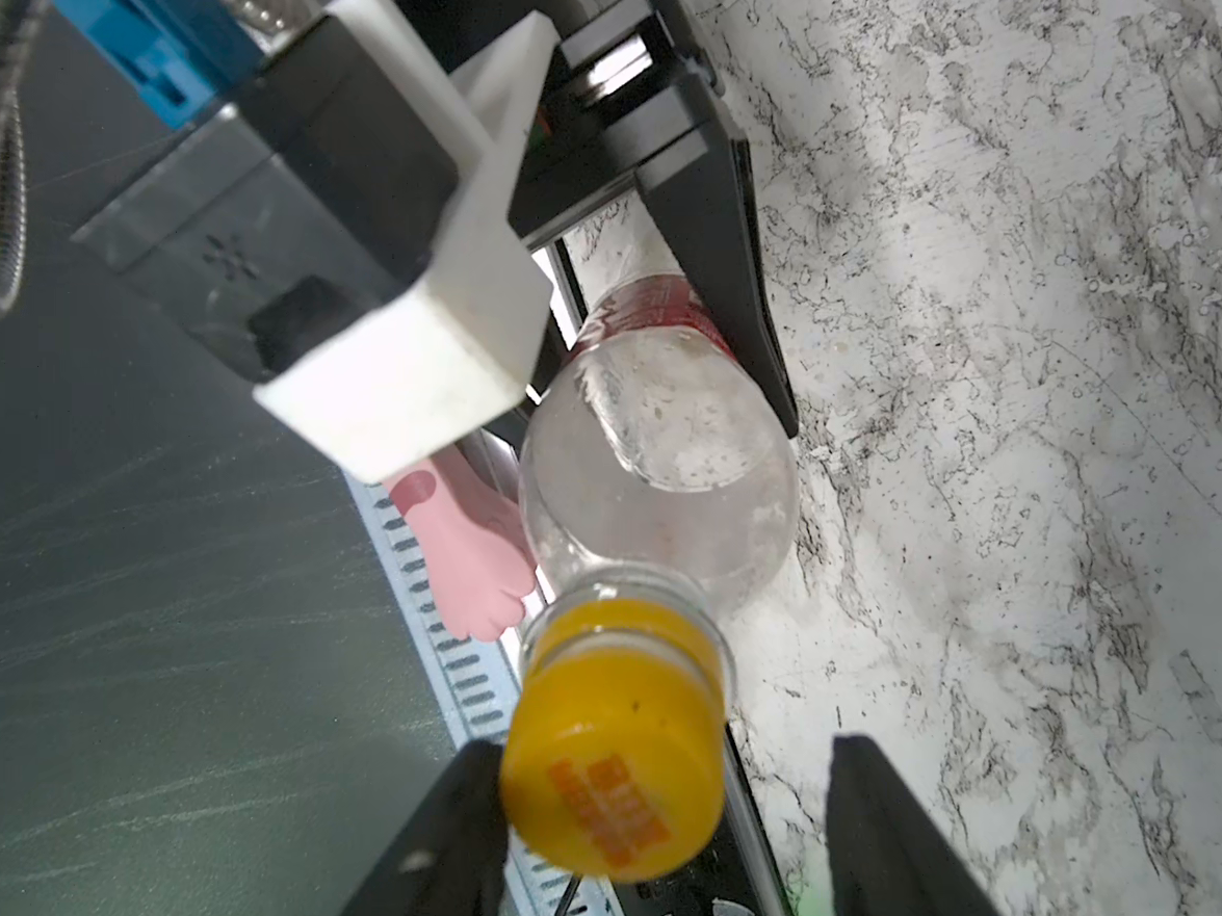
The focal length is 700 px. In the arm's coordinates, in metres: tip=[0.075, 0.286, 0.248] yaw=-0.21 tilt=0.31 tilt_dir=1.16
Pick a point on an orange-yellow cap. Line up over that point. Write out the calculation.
Orange-yellow cap: pixel (617, 726)
Going straight down, the gripper lands at: (652, 418)
Offset right in the picture ≈ -0.009 m
Offset up in the picture ≈ 0.017 m, after correcting for the viewing angle (in raw pixels, the point is below the landing spot)
Picture right, in the arm's axes = (cos(yaw), sin(yaw)) = (cos(-0.21), sin(-0.21)) = (0.978, -0.208)
Picture up, in the arm's axes = (-sin(yaw), cos(yaw)) = (0.208, 0.978)
Move = offset right × picture right + offset up × picture up = -0.009 × (0.978, -0.208) + 0.017 × (0.208, 0.978) = (-0.005, 0.018) m
Target = tip + move = (0.075, 0.286) + (-0.005, 0.018) = (0.070, 0.304) m
Distance to move = √((-0.005)² + 0.018²) = 0.019 m
Lined up to begin with (within 0.02 m)? 0.019 < 0.02, so yes
